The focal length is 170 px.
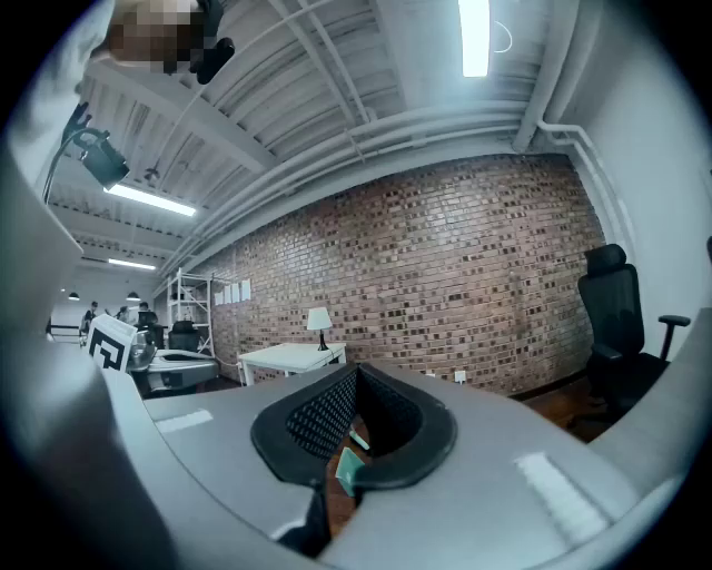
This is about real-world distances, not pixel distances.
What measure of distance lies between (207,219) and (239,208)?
0.714 meters

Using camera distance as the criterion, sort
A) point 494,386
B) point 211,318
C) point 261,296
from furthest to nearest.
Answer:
point 211,318 → point 261,296 → point 494,386

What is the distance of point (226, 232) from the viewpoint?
2.576 metres

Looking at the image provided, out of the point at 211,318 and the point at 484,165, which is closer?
the point at 484,165

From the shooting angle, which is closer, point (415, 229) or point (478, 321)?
point (478, 321)

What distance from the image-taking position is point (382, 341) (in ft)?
4.770

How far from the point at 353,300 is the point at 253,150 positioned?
1.997 m

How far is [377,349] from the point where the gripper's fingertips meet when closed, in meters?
1.476

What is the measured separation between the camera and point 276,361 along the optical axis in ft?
3.728

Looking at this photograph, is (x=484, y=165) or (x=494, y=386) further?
(x=484, y=165)

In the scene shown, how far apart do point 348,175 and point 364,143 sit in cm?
49.4

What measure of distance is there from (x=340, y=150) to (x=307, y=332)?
6.175ft

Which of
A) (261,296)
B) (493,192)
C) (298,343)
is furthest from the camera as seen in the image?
(261,296)

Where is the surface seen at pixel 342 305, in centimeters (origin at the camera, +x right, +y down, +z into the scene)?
(-15.4, 23.5, 162.5)

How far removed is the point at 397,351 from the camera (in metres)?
1.395

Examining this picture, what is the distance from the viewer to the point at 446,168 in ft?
4.557

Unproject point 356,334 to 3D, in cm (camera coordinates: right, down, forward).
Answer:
(-1.2, 50.1, 154.3)

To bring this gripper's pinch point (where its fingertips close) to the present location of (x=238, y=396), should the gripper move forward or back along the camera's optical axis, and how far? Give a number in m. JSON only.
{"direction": "back", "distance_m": 0.053}

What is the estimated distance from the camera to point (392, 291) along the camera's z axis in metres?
1.471

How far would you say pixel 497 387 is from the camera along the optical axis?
41.20 inches

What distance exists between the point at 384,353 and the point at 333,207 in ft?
5.273

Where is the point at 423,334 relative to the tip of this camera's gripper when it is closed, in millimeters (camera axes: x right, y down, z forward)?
(562, 397, 1232)

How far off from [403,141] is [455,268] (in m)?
1.420

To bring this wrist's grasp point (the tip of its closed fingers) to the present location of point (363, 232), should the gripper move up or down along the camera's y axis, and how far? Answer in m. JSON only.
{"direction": "up", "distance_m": 0.544}

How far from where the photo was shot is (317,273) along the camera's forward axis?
5.777 feet

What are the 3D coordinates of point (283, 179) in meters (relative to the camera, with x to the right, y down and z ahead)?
(-0.825, -1.124, 1.602)

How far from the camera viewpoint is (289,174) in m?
1.820
